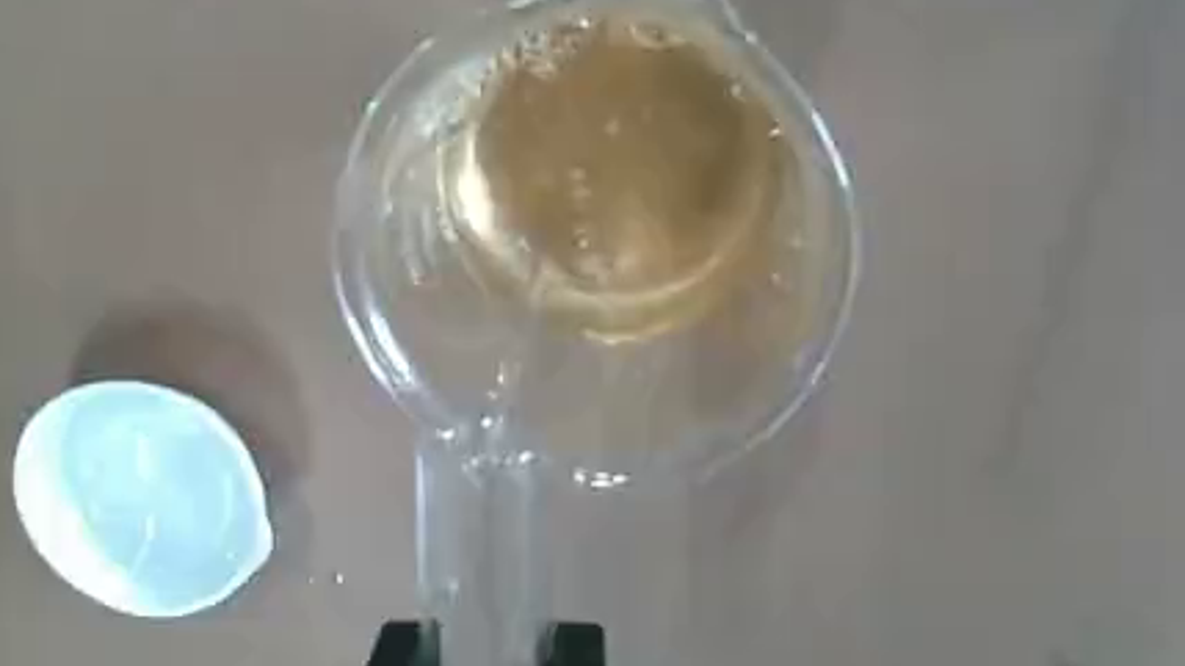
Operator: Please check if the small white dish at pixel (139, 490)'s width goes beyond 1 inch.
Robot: Yes
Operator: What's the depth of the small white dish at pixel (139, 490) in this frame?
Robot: The camera is 27.3 centimeters from the small white dish at pixel (139, 490).
